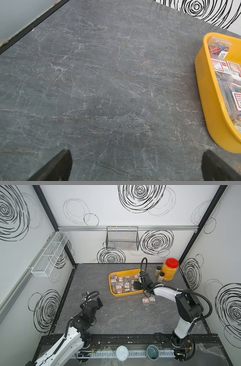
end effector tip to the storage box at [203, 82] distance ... 23.5 cm.
